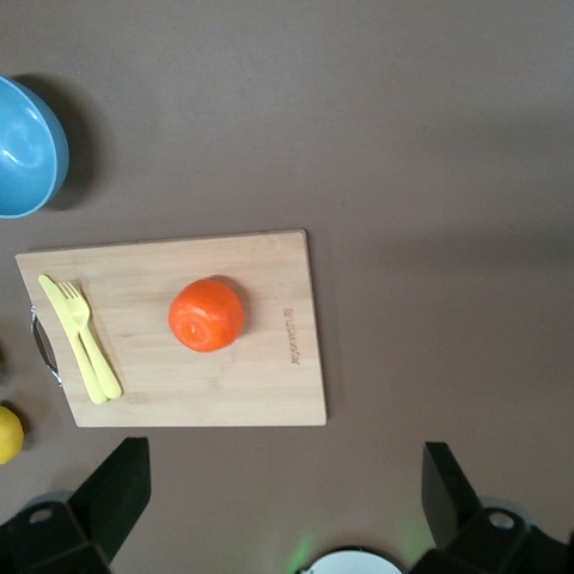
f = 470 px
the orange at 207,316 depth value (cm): 45
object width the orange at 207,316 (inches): 3
